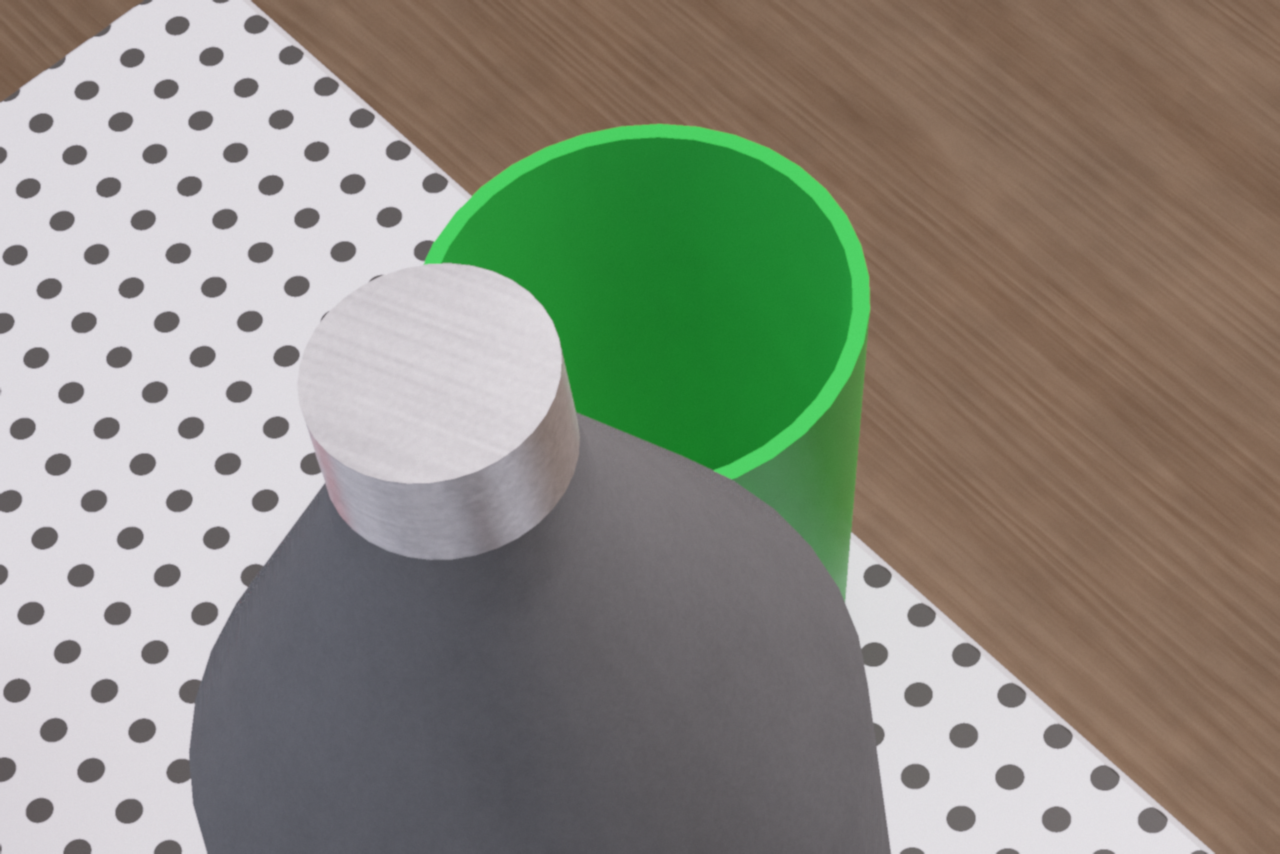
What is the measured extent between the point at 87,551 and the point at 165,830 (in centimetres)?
6.9

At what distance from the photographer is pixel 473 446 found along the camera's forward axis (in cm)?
44.4

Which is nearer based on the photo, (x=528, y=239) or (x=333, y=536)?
(x=333, y=536)

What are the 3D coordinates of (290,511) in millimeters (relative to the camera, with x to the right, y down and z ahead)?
(-71, 17, 820)

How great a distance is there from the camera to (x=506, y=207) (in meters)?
0.731

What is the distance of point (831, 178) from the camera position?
198.4cm

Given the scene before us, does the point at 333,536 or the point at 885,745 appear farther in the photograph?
the point at 885,745

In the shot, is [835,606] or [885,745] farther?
[885,745]

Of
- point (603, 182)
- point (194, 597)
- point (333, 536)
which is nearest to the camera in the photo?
point (333, 536)

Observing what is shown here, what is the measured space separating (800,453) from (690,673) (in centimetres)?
21.7

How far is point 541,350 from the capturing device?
45.1cm

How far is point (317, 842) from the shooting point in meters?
0.488

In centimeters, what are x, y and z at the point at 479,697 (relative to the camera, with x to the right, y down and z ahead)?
(-1.9, 3.2, 46.8)

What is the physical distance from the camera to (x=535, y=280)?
747 mm

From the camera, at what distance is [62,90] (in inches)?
35.04

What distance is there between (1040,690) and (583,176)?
110.3 centimetres

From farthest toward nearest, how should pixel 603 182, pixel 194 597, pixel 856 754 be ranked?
pixel 194 597, pixel 603 182, pixel 856 754

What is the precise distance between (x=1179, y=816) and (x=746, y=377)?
1031 millimetres

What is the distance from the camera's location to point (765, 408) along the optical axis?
30.63 inches

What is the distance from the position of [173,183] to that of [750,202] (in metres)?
0.184

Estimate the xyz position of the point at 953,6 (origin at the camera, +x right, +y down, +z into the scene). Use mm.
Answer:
(159, -213, 2037)

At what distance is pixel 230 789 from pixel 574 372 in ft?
0.904

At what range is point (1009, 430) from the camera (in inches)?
74.37
